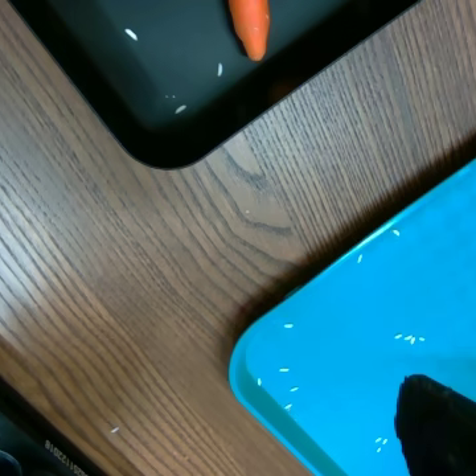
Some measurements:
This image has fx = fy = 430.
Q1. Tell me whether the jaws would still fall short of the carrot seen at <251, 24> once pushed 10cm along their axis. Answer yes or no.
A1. yes

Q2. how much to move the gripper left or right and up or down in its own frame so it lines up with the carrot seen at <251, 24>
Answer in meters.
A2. 0.026 right, 0.074 up

